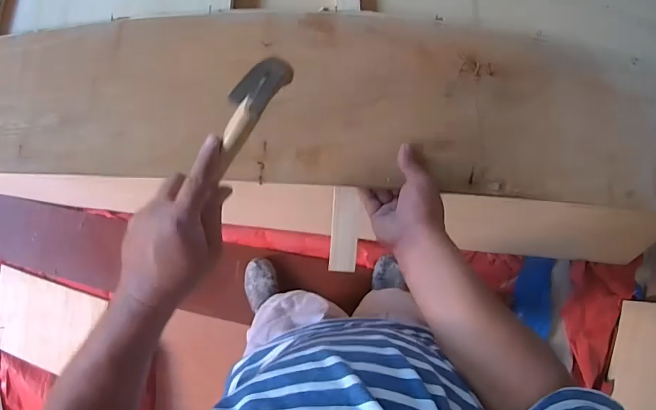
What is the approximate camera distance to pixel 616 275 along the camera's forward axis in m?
1.389

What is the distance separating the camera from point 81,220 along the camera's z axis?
1.339 metres

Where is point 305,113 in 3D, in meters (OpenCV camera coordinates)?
(-0.025, -0.114, 0.546)

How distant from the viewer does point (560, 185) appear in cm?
54.1

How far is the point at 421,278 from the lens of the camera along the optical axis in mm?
454

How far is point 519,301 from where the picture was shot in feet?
4.563

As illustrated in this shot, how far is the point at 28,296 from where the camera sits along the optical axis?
132.7 cm

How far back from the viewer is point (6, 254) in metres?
1.341

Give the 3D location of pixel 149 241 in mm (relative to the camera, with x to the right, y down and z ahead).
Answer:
(-153, 32, 359)

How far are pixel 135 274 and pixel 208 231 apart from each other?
0.254ft

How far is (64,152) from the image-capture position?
1.728 feet

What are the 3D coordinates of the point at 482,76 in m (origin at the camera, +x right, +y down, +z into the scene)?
(0.220, -0.170, 0.563)

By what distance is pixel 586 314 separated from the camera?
135.1cm

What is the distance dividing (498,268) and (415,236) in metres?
1.010

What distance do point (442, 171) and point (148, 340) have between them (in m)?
0.388
